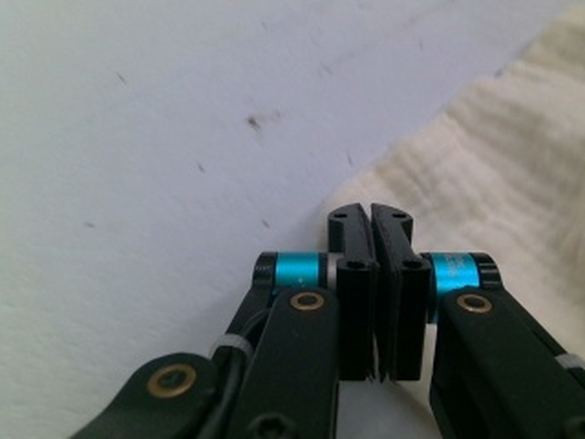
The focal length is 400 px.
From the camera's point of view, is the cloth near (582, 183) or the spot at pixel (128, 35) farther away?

The spot at pixel (128, 35) is farther.

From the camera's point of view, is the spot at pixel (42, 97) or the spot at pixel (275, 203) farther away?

The spot at pixel (42, 97) is farther.

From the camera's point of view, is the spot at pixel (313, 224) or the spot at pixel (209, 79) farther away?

The spot at pixel (209, 79) is farther.

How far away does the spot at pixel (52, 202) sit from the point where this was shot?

Its depth is about 13.6 centimeters.

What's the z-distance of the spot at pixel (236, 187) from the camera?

Its depth is about 13.8 centimeters.

